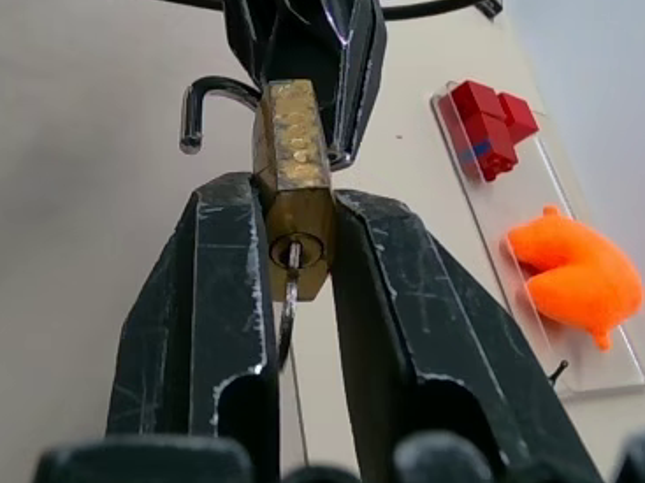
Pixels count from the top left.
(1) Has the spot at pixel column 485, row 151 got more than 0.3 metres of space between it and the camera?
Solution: yes
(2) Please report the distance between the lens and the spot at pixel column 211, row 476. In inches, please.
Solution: roughly 2.4 inches
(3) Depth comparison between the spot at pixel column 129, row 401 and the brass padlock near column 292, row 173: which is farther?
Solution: the brass padlock near column 292, row 173
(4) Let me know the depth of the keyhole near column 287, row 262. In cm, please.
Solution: roughly 9.6 centimetres
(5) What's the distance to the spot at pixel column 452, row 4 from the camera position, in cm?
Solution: roughly 24.7 centimetres
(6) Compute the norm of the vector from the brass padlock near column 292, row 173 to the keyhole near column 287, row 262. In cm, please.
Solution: roughly 1.2 centimetres
